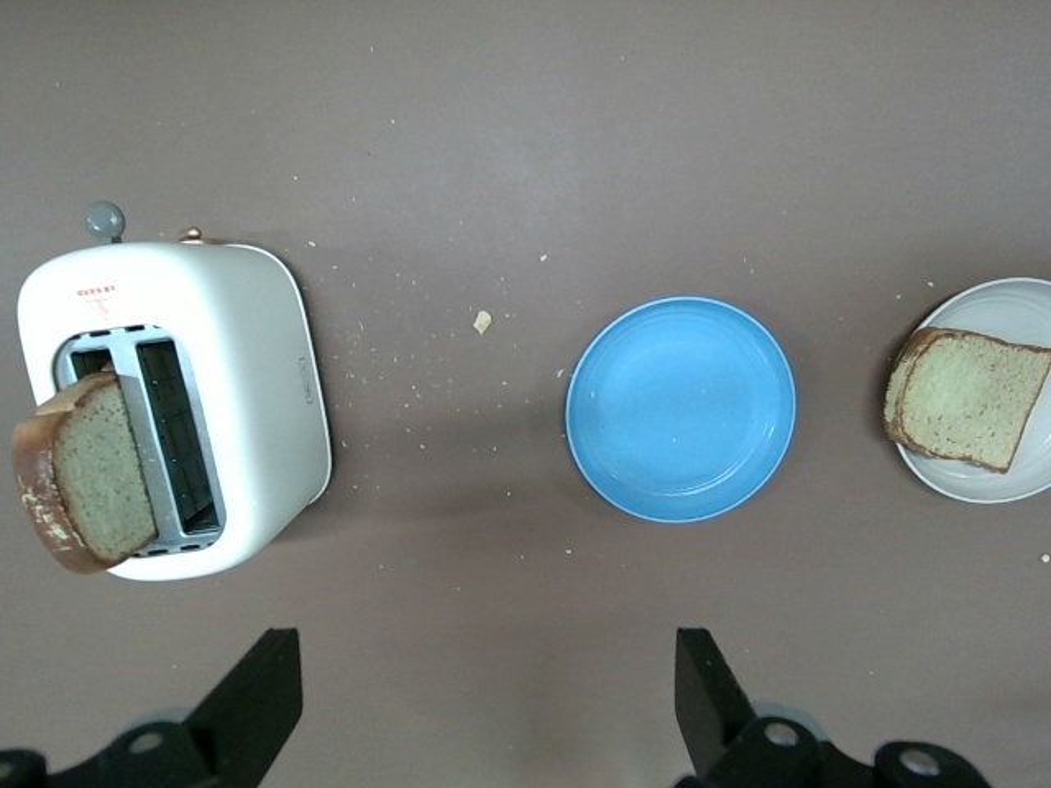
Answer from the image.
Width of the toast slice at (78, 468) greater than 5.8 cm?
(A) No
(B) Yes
B
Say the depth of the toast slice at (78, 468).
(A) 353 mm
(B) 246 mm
A
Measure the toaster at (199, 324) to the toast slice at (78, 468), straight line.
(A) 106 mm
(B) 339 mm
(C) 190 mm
A
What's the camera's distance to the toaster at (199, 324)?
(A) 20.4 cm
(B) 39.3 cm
B
